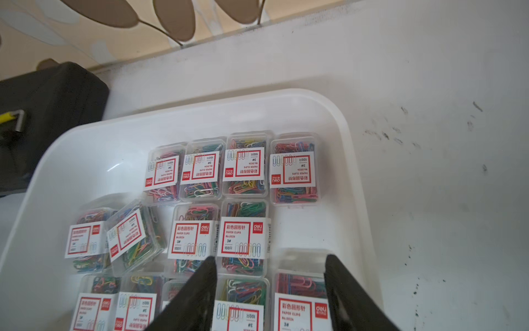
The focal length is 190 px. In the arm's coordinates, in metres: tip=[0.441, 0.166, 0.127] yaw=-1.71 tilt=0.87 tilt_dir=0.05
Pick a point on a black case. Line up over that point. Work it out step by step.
Black case: at (61, 95)
Spot straight below the gripper: (292, 255)
Offset right in the image ~ -0.337 m
Offset up in the image ~ 0.202 m
Image right, in the arm's axes = (cos(yaw), sin(yaw)) = (cos(-1.71), sin(-1.71)) = (-0.139, -0.990)
Image up, in the arm's axes = (-sin(yaw), cos(yaw)) = (0.990, -0.139)
Move = offset right * image right + offset up * image up = -0.337 * (-0.139, -0.990) + 0.202 * (0.990, -0.139) = (0.247, 0.306) m
Goal = tip + move = (0.441, 0.166) + (0.247, 0.306) = (0.688, 0.472) m
Length of the move = sqrt(0.247**2 + 0.306**2) = 0.393 m
Lined up before the move (within 0.02 m)? 0.393 >= 0.02, so no
